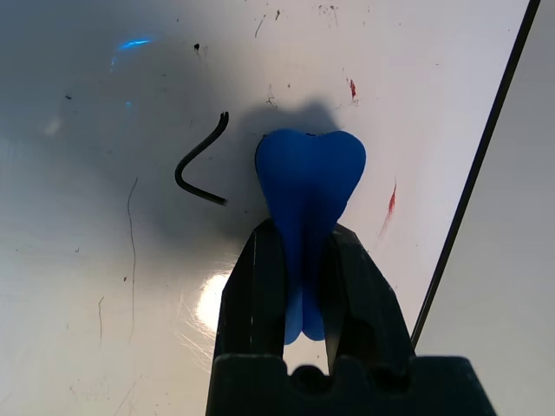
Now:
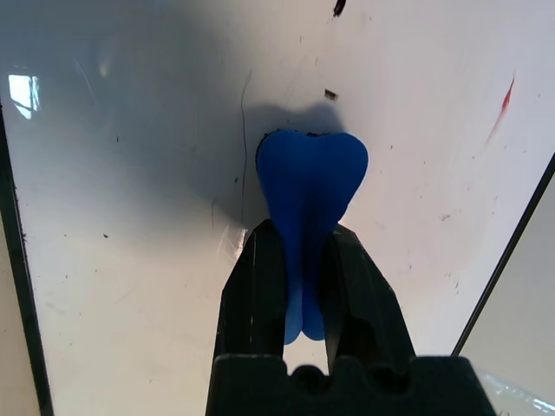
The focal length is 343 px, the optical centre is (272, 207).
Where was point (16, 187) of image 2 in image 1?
out of view
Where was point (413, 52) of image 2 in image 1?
hidden
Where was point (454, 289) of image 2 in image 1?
hidden
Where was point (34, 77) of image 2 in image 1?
out of view
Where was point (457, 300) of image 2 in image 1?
hidden
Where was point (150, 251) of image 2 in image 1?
[48, 342]
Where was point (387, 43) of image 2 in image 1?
hidden
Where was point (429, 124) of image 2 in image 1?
hidden
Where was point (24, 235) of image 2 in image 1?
out of view
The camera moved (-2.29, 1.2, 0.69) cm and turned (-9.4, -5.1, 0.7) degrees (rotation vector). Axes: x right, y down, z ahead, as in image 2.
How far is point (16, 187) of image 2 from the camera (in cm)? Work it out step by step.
In image 1: out of view, so can't triangulate
Depth by eye ≈ 10.5 cm
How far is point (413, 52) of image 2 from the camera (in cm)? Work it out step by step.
In image 1: hidden, so can't triangulate
Depth by eye ≈ 11.7 cm
